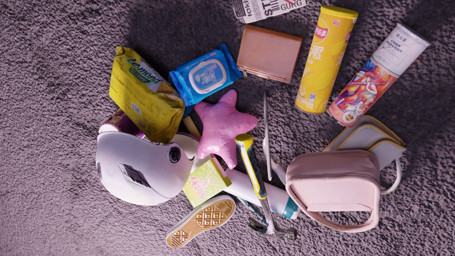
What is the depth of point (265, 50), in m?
0.712
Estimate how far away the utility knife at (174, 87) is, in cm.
88.2
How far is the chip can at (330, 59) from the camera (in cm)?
67.5
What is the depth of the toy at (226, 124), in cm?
80.3
